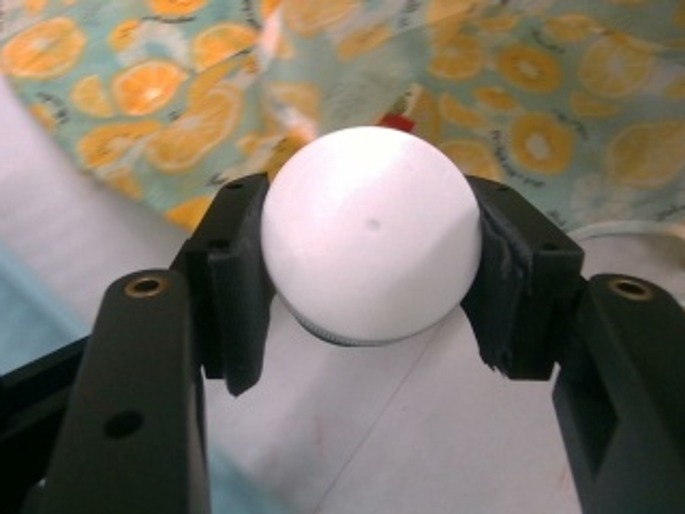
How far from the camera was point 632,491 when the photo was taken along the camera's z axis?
0.058 metres

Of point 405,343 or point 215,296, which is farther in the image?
point 405,343

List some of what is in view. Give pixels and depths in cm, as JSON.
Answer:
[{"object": "white-capped bottle", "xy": [367, 228], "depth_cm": 9.2}]

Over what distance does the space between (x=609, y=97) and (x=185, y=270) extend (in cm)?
33.9

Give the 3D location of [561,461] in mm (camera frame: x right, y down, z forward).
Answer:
(113, 105, 240)

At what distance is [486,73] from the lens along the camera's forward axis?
1.083 ft

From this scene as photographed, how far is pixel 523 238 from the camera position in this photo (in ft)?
0.272

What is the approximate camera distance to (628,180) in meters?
0.297

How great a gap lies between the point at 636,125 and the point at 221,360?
32.7 centimetres

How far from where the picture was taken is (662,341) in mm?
66

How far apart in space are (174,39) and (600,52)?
11.56 inches

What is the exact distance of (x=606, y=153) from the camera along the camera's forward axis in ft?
1.002

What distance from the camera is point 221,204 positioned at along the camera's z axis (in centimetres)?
9.9

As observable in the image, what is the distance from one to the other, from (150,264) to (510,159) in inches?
9.00

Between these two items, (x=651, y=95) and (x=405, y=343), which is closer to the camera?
(x=405, y=343)

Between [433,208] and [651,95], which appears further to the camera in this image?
[651,95]

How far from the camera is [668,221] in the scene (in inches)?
11.21

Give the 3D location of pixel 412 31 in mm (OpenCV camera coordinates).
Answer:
(26, -85, 176)
